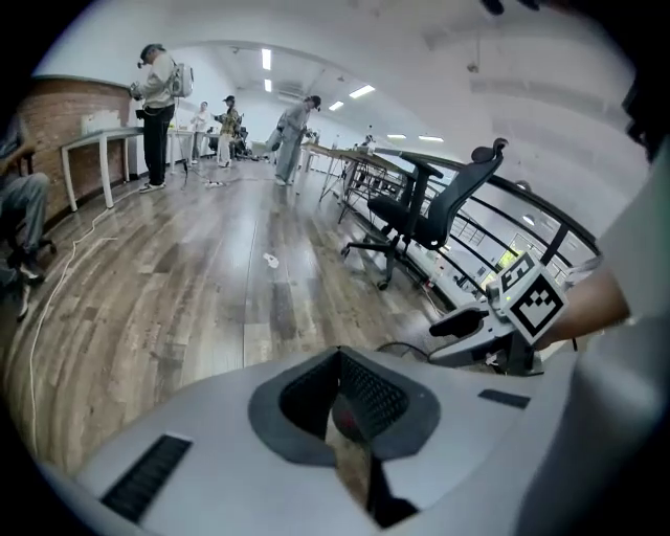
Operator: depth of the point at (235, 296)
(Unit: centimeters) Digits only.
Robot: 59.0
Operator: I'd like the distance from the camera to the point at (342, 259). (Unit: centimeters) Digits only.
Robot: 110.1
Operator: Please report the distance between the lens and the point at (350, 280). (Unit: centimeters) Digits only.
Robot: 93.4
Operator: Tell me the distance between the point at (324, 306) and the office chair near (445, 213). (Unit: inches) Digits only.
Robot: 33.0
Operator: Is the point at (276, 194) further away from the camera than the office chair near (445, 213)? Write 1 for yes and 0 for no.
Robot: 1
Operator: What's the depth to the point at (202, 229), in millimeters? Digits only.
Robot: 849
